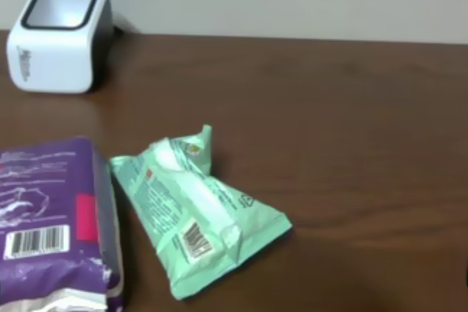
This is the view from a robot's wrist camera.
Prompt: If a robot told to pick up whichever of the green pouch or the purple pack is on the left grabbed the wrong one, which did it grab?
Response: the green pouch

Prompt: Splitting the image with a vertical line between the purple pack and the green pouch, is the purple pack in the left or right part?
Response: left

Prompt: Which half of the frame is the better place to drop a tool that must not touch the scanner, left or right?
Response: right

Prompt: Suppose someone nudged the scanner closer to the gripper. In the camera's view, would it shift right or left?
Response: right

Prompt: Which of the scanner or the green pouch would a ball rolled straight from the camera at constant speed hit first, if aimed at each in turn?
Response: the green pouch

Prompt: With one ping from a sonar on the camera, would it pick up the echo off the green pouch before the one off the scanner?
Response: yes

